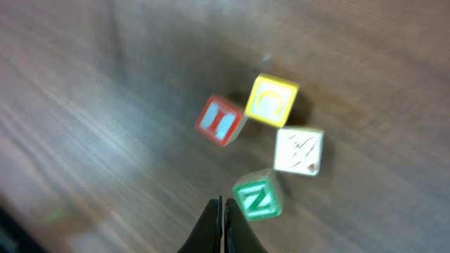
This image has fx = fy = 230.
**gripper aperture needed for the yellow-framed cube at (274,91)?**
Roughly 3.0 centimetres

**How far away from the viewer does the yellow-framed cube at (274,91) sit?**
Roughly 16.0 centimetres

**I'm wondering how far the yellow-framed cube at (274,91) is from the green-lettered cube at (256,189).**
Roughly 7.5 centimetres

